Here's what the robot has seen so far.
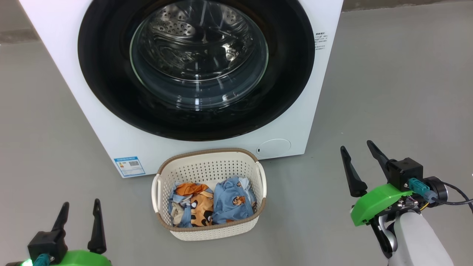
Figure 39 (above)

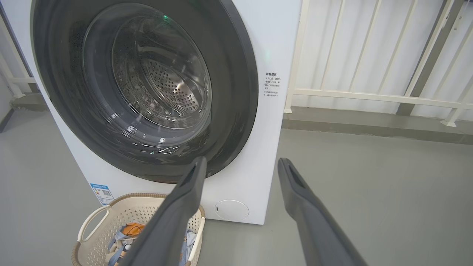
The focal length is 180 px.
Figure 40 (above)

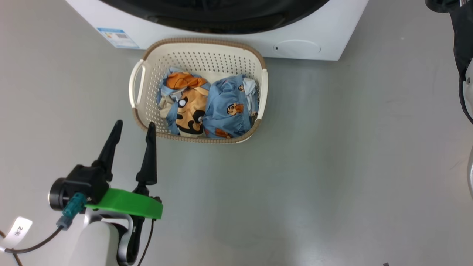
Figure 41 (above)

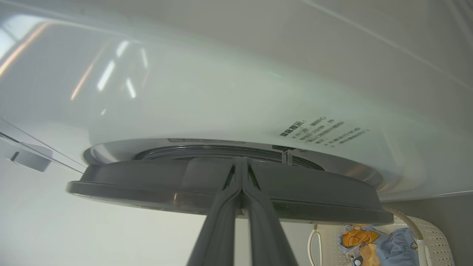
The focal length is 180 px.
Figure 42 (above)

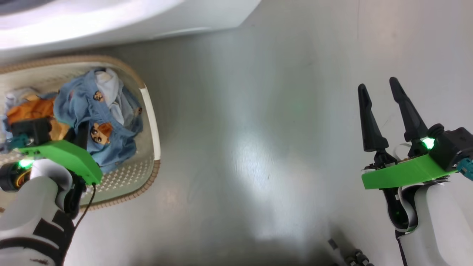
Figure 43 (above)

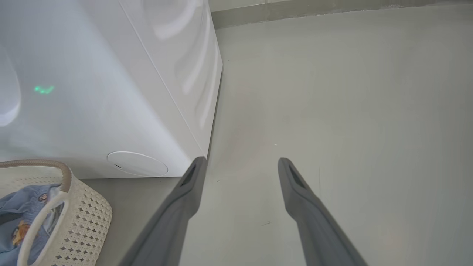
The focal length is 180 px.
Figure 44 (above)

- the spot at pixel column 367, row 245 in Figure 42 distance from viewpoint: 43 centimeters
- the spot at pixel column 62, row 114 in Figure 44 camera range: 23 centimeters
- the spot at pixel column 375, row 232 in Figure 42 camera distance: 42 centimeters
